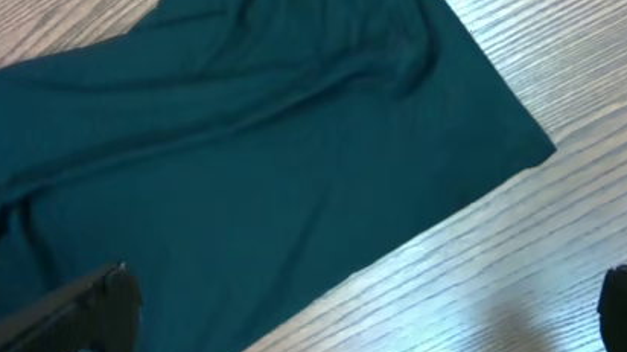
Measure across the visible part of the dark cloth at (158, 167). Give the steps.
Physical size: about 28.8 cm
Edge pixels: (78, 50), (270, 330)
Size in the image = sqrt((270 - 78)^2 + (330 - 50)^2) = 340 px
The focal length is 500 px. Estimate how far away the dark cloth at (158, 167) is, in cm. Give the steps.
Distance = focal length * physical size / size in the image = 500 * 28.8 / 340 = 42.4 cm
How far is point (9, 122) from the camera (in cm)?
42.9
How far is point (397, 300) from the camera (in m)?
0.380
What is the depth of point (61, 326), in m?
0.072
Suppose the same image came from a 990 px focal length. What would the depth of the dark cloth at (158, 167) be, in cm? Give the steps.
Distance = focal length * physical size / size in the image = 990 * 28.8 / 340 = 83.9 cm
